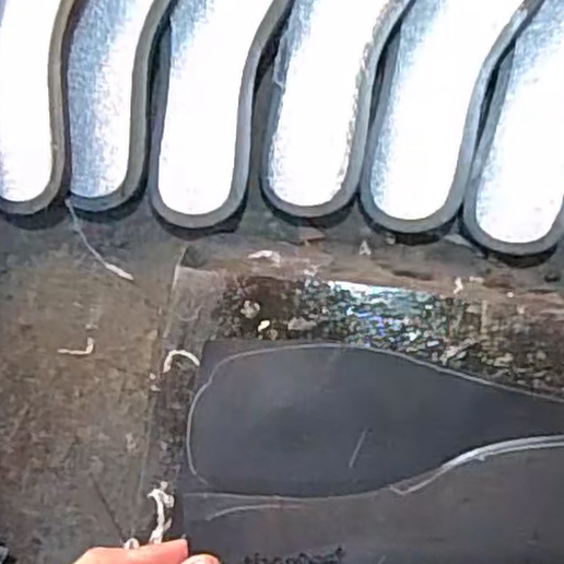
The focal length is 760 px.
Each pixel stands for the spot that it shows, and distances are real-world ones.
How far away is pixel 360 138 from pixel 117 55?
158 mm

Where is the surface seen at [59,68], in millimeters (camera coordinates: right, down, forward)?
(-139, -133, 466)

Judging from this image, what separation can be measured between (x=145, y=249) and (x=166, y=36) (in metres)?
0.13

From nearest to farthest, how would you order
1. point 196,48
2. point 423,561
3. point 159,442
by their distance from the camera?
point 423,561 < point 159,442 < point 196,48

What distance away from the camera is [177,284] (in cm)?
44.2

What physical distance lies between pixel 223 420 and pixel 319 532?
0.261 ft

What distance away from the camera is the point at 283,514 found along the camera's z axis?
0.40 meters

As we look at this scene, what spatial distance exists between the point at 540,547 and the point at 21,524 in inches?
12.05

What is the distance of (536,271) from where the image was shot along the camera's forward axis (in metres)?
0.49

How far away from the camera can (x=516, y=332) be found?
42.5 centimetres

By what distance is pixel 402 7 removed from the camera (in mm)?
474

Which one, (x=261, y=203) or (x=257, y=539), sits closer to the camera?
(x=257, y=539)

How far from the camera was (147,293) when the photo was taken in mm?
483

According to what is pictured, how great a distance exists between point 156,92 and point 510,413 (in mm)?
281

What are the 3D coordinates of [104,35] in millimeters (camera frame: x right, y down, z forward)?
(-111, -152, 468)

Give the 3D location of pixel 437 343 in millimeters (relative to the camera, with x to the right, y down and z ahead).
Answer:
(84, 34, 423)

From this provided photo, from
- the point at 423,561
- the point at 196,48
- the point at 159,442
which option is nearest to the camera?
the point at 423,561

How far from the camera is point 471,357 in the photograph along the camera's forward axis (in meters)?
0.42

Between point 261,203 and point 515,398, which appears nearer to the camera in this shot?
point 515,398

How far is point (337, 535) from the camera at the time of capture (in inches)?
15.53

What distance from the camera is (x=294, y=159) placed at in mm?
478

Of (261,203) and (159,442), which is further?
(261,203)

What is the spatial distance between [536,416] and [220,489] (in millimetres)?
175
